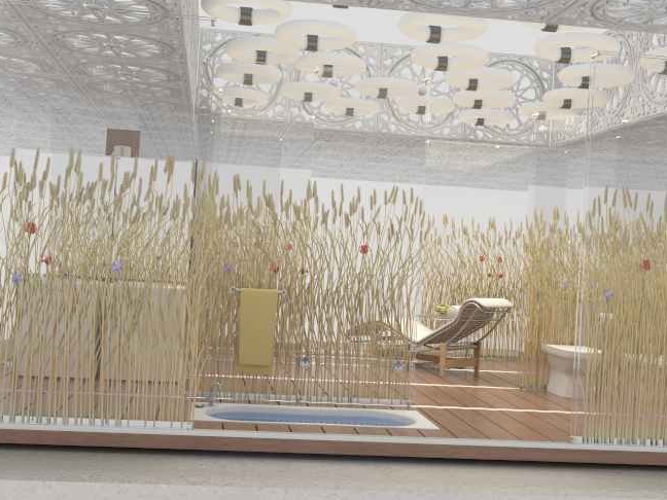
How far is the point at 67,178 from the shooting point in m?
5.61

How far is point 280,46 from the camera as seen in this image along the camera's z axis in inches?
330

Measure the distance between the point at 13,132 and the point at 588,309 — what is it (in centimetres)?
385

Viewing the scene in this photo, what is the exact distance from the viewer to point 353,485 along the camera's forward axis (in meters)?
5.29

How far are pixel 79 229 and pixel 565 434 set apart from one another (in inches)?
141

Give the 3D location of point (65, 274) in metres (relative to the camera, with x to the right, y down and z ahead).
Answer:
(-1.66, 0.15, 5.61)

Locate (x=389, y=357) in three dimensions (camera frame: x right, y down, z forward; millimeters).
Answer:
(432, 830, 7067)

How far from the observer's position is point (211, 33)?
5.73m

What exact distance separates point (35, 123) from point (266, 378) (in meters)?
2.64

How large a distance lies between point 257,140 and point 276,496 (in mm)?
2936

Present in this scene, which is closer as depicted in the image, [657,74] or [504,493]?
[504,493]

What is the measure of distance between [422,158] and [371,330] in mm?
1408

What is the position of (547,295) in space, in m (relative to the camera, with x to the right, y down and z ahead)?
(2.01, 0.43, 8.64)

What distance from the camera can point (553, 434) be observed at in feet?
20.9

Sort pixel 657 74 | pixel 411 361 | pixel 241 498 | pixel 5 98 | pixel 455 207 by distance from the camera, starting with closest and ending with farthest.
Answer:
pixel 241 498, pixel 5 98, pixel 657 74, pixel 411 361, pixel 455 207

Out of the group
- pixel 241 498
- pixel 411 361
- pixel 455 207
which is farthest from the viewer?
pixel 455 207

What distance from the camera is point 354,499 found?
5.18 metres

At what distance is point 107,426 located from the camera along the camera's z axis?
5648mm

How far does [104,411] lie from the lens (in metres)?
5.64

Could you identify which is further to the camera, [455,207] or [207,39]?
[455,207]

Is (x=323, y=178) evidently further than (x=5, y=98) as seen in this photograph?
Yes

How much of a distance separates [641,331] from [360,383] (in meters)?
2.15

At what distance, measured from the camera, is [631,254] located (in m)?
6.11
